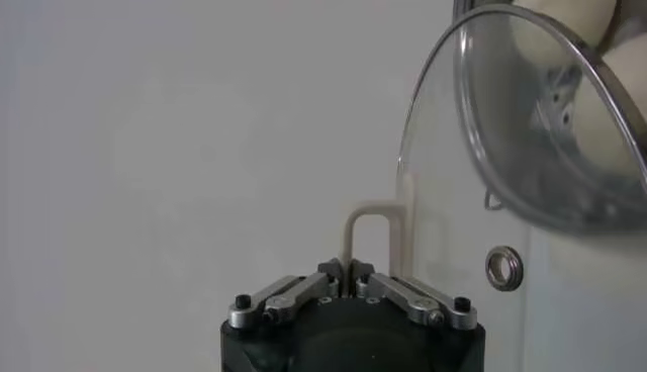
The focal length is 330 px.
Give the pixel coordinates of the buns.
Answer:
[585, 14]

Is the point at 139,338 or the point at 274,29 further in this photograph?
the point at 139,338

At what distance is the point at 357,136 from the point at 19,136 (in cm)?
49.7

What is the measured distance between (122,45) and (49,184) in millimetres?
236

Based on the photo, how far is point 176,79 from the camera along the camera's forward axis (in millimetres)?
479

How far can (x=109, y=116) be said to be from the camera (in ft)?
1.580

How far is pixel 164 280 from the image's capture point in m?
0.515

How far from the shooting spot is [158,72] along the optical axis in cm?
47.6

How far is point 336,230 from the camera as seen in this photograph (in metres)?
0.517

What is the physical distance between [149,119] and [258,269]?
27.6 centimetres

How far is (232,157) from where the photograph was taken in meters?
0.497

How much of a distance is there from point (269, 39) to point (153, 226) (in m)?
0.330

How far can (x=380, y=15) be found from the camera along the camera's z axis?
0.479 meters

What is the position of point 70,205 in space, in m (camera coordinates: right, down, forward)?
(-0.387, 0.027, 0.500)

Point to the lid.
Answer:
(445, 203)

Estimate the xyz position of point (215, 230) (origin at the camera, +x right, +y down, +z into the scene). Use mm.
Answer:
(-168, 67, 510)

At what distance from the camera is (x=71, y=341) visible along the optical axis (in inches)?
20.83
